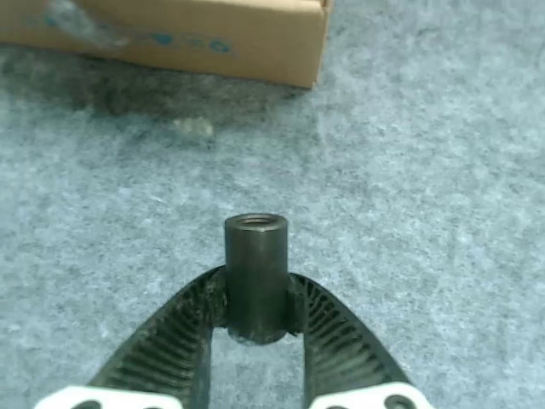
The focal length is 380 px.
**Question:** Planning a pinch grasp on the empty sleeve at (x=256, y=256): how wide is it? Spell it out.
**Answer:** two centimetres

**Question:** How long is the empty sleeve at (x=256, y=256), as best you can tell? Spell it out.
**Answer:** four centimetres

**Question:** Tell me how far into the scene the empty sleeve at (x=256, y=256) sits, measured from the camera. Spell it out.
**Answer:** ten centimetres

